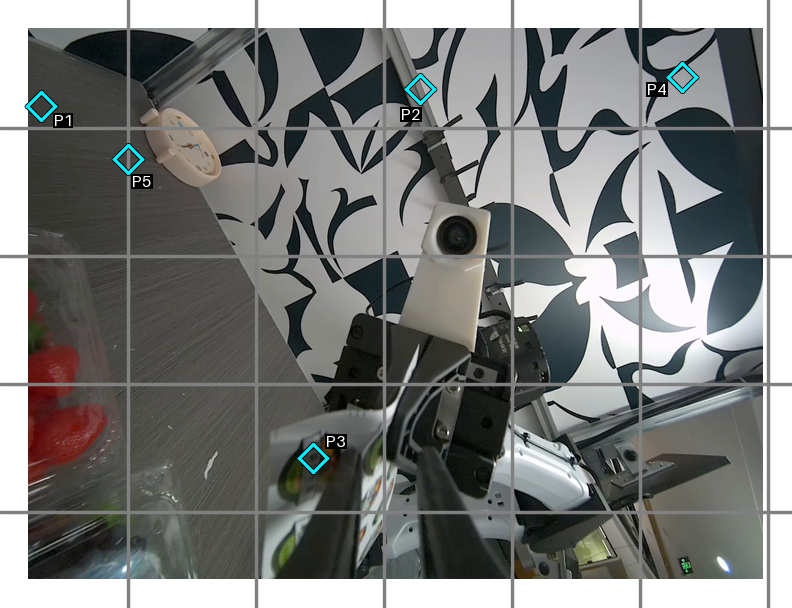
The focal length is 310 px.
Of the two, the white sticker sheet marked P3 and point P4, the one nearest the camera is the white sticker sheet marked P3.
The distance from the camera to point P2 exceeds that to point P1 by 0.196 m.
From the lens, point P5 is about 0.448 m away.
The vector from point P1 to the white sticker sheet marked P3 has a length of 0.563 m.
